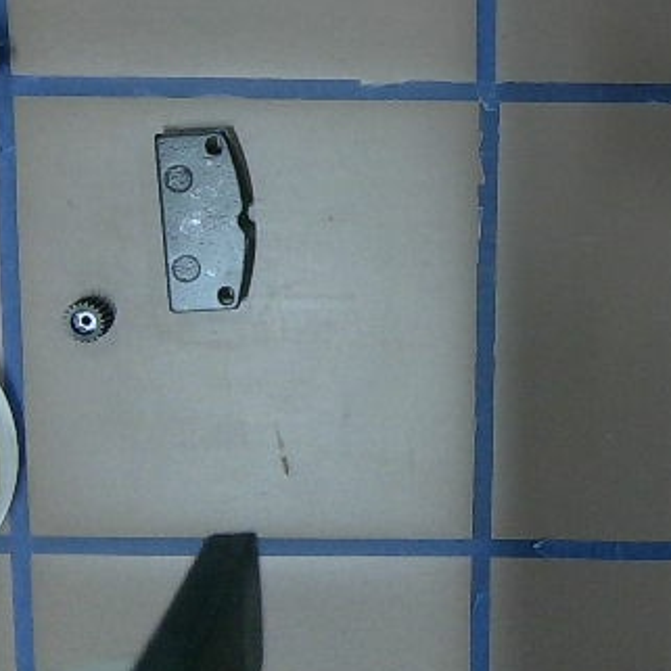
**Find the left/right offset of the small black toothed bearing gear at 88,316 relative to the tips of the gripper.**
Something like 20.8 centimetres to the left.

**Suppose you drive the end effector forward by 60 centimetres. Would you still come up short of the small black toothed bearing gear at 88,316? Write 1 for yes and 0 for no.**
0

